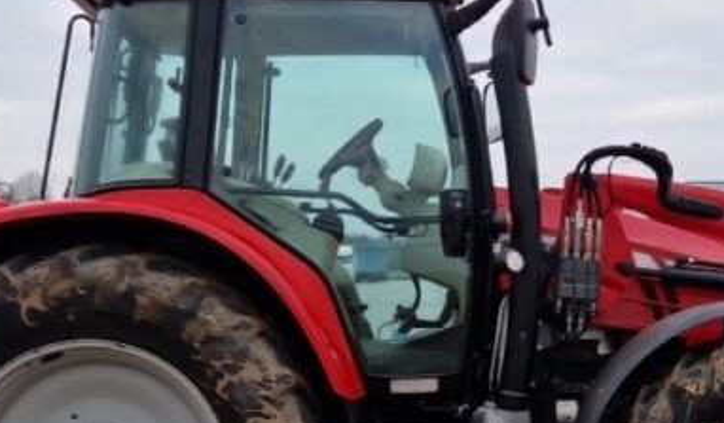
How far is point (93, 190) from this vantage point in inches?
156

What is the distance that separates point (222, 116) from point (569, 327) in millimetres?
1371

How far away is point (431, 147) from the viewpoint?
3955 mm

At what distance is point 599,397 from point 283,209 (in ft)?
3.99

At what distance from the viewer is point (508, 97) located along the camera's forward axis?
3837mm

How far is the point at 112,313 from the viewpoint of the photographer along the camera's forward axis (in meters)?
3.60

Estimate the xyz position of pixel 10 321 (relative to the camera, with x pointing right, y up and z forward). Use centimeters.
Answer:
(-106, -34, 361)

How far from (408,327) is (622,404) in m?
0.78

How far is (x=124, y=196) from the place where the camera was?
3.90 m

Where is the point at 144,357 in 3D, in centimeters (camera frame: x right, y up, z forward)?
(-67, -46, 366)

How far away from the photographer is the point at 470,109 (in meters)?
3.91

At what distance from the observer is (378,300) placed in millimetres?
3915

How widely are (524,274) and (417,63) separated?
2.60ft

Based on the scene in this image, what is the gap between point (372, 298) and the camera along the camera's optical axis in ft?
12.8

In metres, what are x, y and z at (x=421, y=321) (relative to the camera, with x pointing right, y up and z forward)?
(0.20, -0.37, 3.94)

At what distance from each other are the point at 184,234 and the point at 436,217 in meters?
0.83

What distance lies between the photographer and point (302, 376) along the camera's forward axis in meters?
3.72

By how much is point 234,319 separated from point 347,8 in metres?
1.11
